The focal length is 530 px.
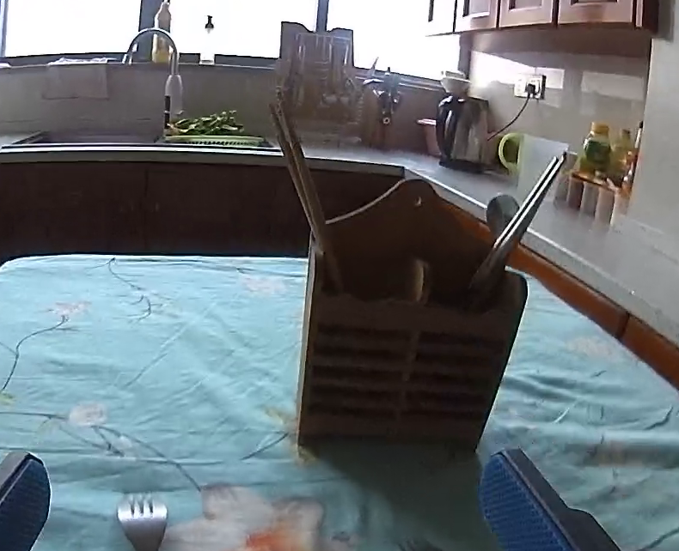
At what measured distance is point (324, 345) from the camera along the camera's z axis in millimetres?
341

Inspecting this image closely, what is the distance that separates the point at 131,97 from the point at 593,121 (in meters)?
1.517

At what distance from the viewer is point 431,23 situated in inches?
72.87

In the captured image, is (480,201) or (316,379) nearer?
(316,379)

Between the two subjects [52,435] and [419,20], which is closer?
[52,435]

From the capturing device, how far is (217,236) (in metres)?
1.414

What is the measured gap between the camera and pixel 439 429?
377mm

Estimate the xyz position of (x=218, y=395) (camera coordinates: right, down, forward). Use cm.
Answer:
(-9.4, 9.4, 40.1)

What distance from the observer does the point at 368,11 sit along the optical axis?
1987 mm

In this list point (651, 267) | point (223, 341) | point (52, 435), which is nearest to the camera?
point (52, 435)

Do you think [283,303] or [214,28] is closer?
[283,303]

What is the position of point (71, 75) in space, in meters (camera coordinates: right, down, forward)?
(-0.916, -0.727, 1.599)

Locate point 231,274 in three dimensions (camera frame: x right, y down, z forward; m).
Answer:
(-0.132, -0.002, 0.643)

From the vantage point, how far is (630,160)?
47.75 inches

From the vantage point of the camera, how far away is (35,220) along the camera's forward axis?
4.128 ft

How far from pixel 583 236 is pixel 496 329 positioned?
2.304ft

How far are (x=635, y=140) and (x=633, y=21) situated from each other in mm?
411

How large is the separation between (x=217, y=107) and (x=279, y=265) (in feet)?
4.171

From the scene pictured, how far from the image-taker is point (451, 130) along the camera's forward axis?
1.564 metres

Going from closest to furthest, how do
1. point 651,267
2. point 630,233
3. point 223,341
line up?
point 223,341 → point 651,267 → point 630,233

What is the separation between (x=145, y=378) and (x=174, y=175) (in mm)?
1018

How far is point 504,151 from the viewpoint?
133.3cm

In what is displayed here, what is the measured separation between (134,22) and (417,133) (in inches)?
45.82
